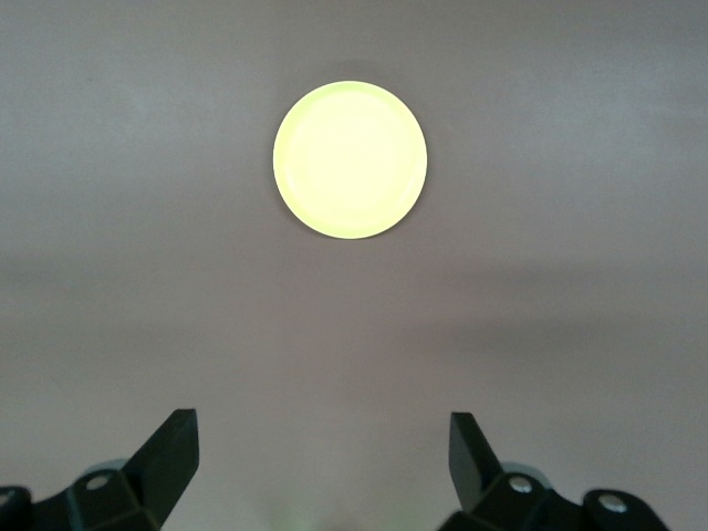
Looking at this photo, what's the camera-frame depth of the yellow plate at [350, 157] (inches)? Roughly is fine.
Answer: I'd say 21 inches.
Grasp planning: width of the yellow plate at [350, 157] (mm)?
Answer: It measures about 183 millimetres.
